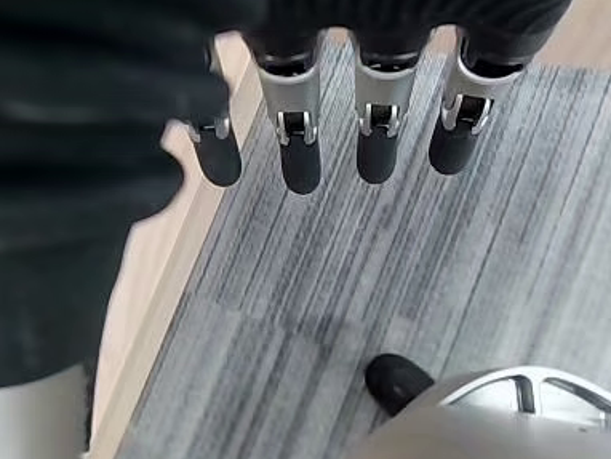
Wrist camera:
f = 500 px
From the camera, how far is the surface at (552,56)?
The camera sees the surface at (552,56) at a depth of 602 millimetres.
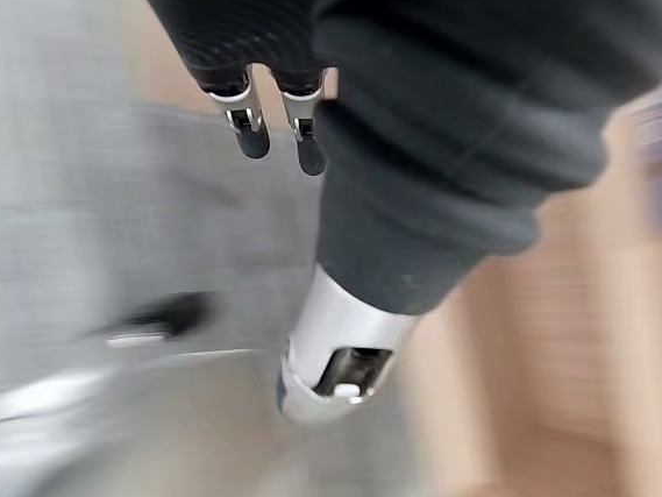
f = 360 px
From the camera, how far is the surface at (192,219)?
The camera sees the surface at (192,219) at a depth of 663 millimetres.
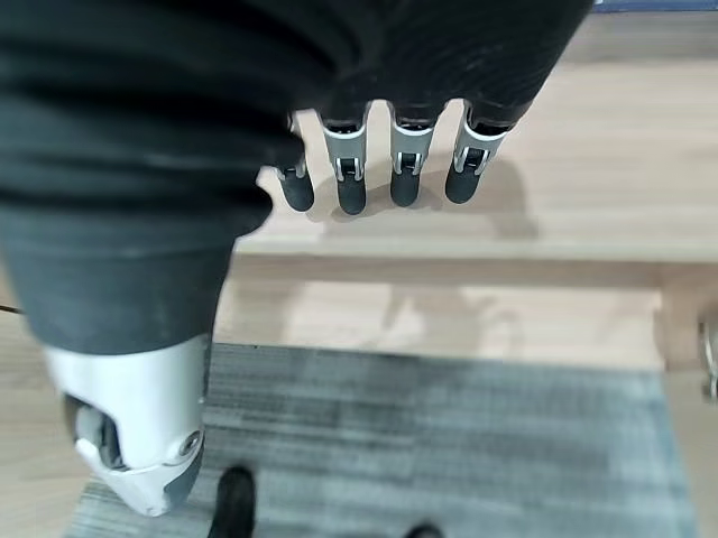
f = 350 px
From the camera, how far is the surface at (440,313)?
The camera sees the surface at (440,313) at a depth of 554 millimetres.
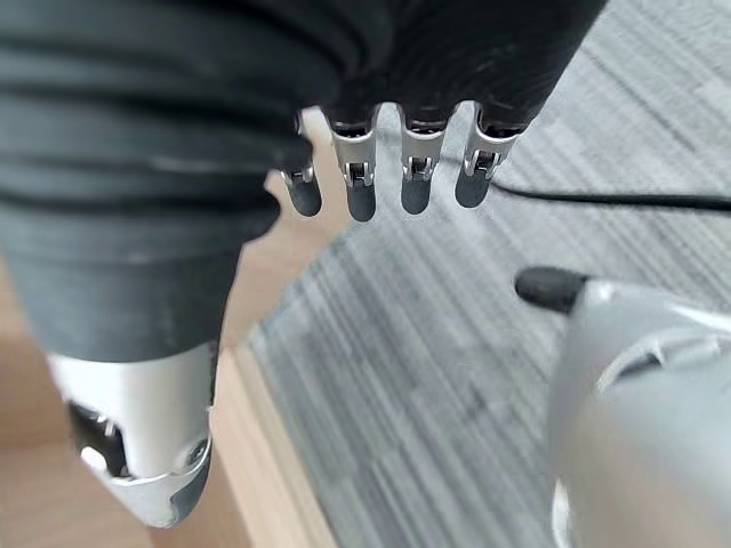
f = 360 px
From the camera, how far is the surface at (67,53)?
The camera sees the surface at (67,53) at a depth of 47 millimetres.
